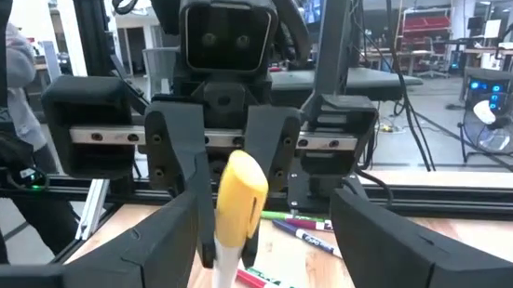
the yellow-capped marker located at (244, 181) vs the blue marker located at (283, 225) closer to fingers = yellow-capped marker
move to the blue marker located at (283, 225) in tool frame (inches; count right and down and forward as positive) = (2, 8, 11)
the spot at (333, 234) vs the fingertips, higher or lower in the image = lower
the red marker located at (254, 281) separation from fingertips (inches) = 11
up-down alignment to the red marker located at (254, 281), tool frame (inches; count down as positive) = 8
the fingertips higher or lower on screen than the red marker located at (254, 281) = higher
